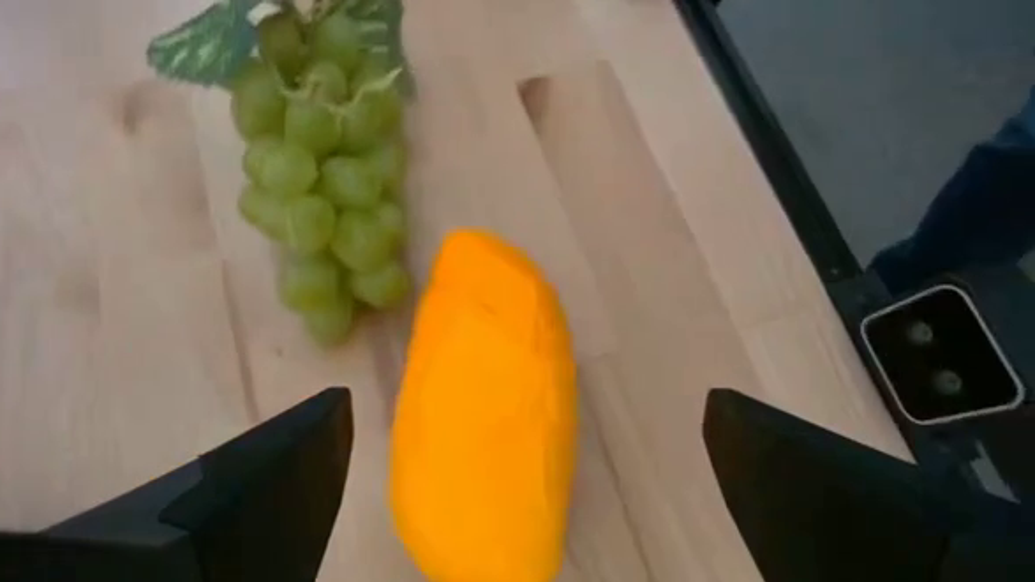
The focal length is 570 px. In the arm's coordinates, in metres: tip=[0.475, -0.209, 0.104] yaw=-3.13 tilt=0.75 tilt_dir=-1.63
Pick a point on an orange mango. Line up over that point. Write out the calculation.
Orange mango: pixel (487, 443)
Where the gripper would land: (501, 464)
Error right in the image ~ -0.004 m
Error up in the image ~ 0.005 m
Image right, in the arm's axes = (cos(yaw), sin(yaw)) = (cos(-3.13), sin(-3.13)) = (-1.000, -0.012)
Image up, in the arm's axes = (-sin(yaw), cos(yaw)) = (0.012, -1.000)
Move = error right * image right + error up * image up = -0.004 * (-1.000, -0.012) + 0.005 * (0.012, -1.000) = (0.004, -0.005) m
New position = tip + move = (0.475, -0.209) + (0.004, -0.005) = (0.479, -0.214) m
Length of the move = sqrt(0.004**2 + (-0.005)**2) = 0.006 m
Lined up already (within 0.02 m)? 0.006 < 0.02, so yes
